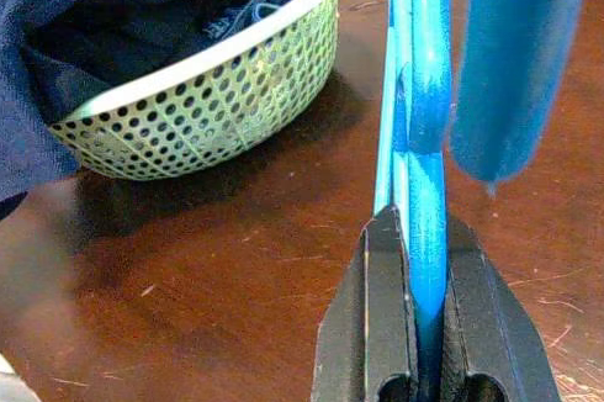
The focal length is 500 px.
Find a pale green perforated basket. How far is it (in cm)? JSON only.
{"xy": [190, 116], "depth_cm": 24.8}
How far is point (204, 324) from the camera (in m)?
0.229
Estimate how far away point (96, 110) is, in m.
0.222
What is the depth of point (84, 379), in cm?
22.8
